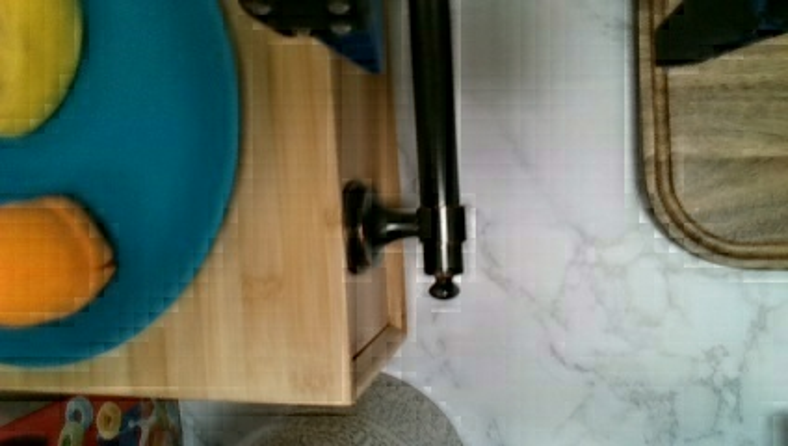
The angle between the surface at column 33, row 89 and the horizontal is 69°.
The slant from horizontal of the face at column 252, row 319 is 2°.
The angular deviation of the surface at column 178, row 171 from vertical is 74°.
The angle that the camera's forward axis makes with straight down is 14°.
